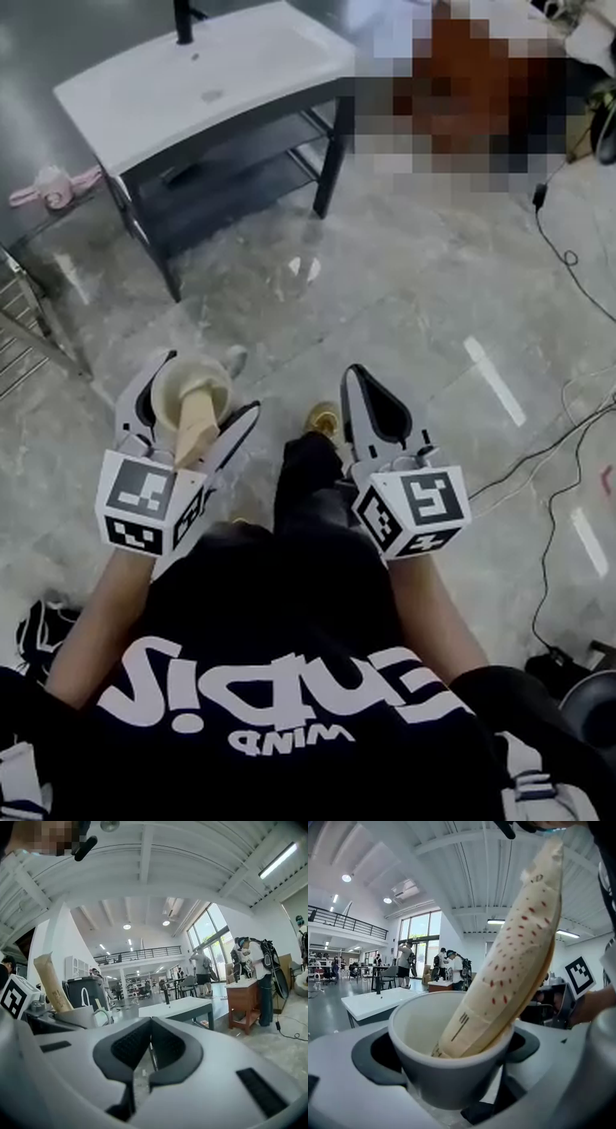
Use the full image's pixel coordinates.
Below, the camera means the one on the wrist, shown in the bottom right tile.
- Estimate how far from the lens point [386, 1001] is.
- 0.554 m
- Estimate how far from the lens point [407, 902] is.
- 4.351 m
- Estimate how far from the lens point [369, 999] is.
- 0.503 m
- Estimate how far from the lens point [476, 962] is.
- 4.336 m
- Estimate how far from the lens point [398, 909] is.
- 4.517 m
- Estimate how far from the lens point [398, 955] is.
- 5.265 m
